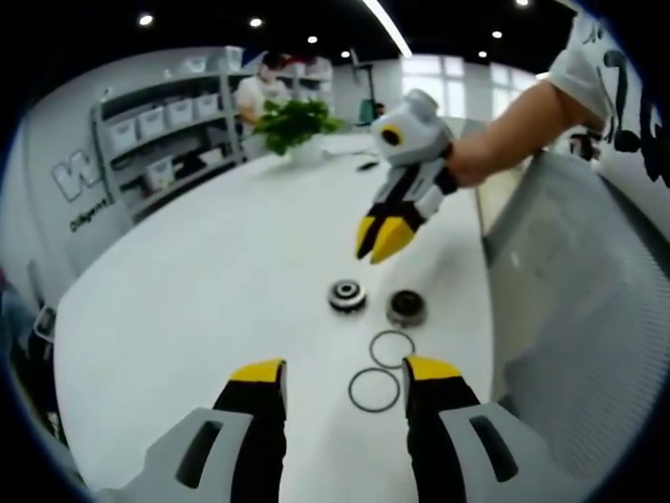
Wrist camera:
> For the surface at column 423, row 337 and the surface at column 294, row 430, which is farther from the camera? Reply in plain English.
The surface at column 423, row 337 is more distant.
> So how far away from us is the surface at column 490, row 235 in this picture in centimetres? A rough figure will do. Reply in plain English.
Around 31 cm.
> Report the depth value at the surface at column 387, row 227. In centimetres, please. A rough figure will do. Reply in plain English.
21 cm or so.
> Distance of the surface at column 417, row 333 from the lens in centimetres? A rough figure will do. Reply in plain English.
Somewhere near 21 cm.
